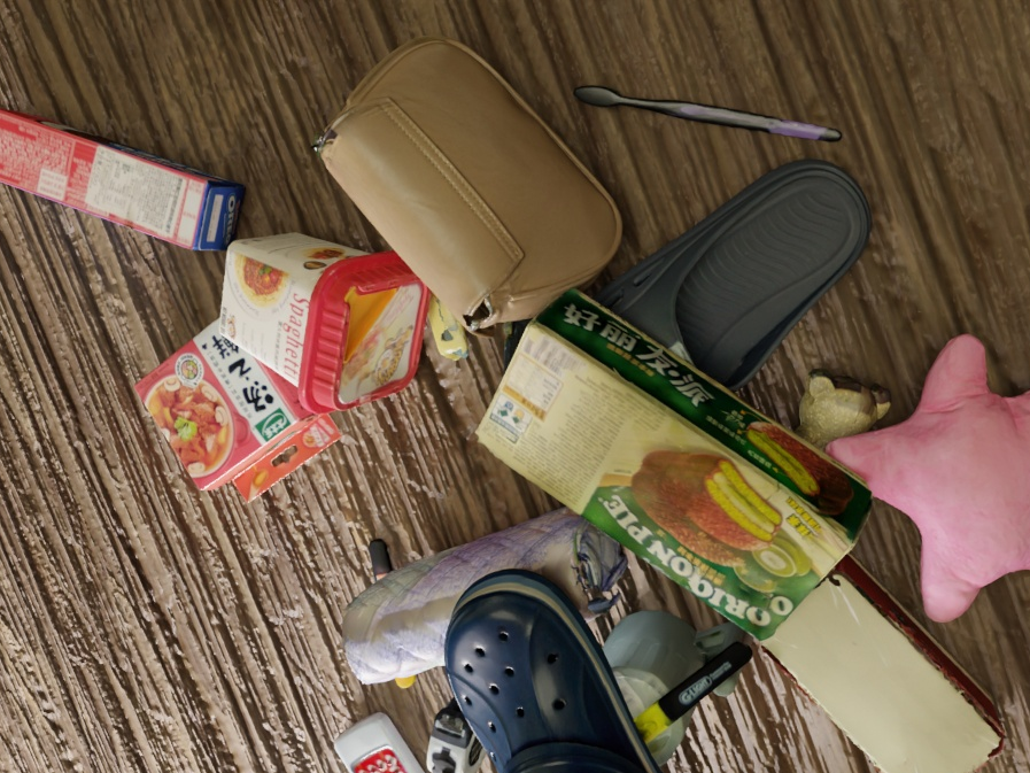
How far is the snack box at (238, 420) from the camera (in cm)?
84.6
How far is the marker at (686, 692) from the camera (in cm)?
69.6
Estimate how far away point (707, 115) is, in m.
0.724
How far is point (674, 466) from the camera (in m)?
0.653
